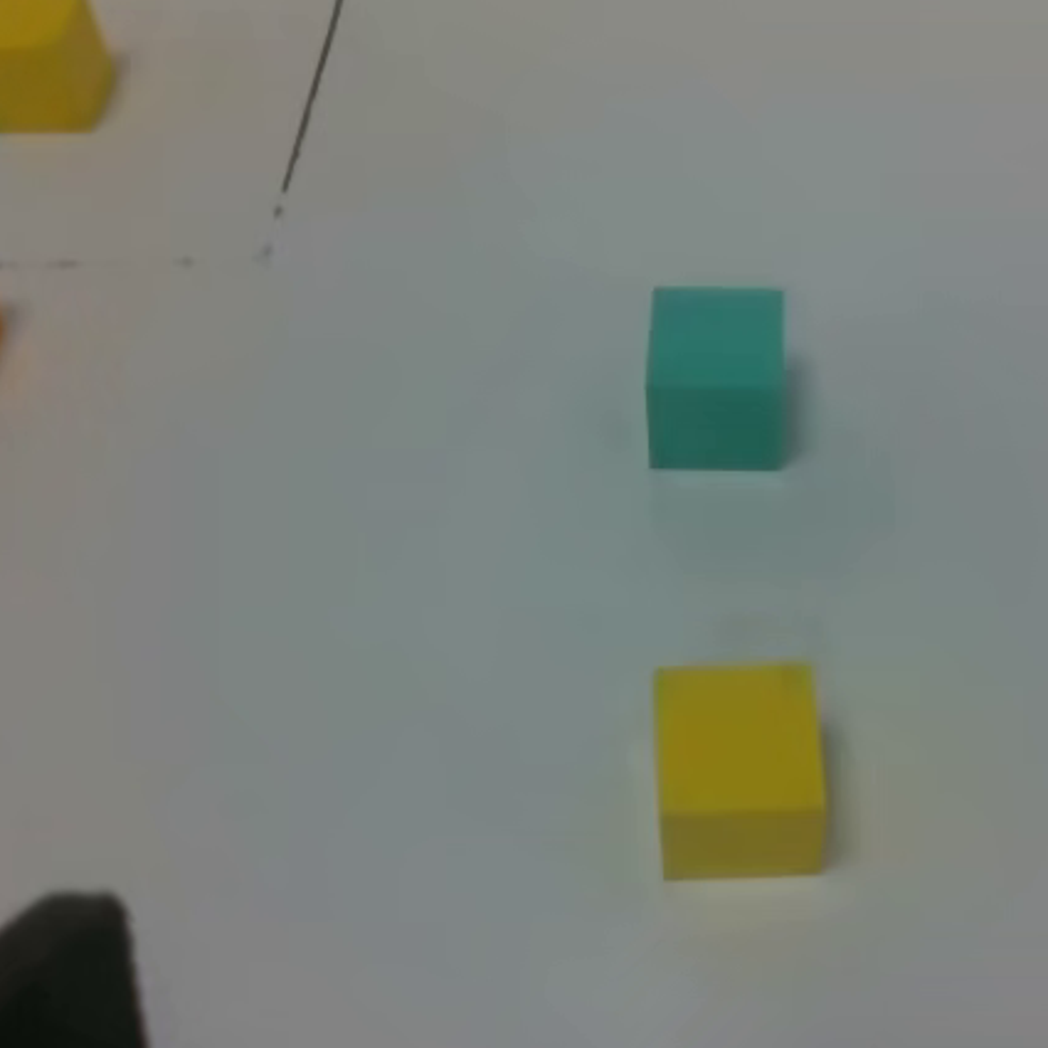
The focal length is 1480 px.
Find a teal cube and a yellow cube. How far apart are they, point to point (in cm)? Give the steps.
Teal cube: at (716, 343), depth ≈ 44.0 cm
Yellow cube: at (743, 795), depth ≈ 35.1 cm
Offset in the image plane ≈ 12.1 cm
Depth offset = 44.0 − 35.1 = 8.9 cm
Straight-line distance = √(offset in the image plane² + depth offset²) = √(12.1² + 8.9²) = 15.0 cm
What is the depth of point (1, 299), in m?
0.52
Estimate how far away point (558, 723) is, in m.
0.40
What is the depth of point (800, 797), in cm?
35.1
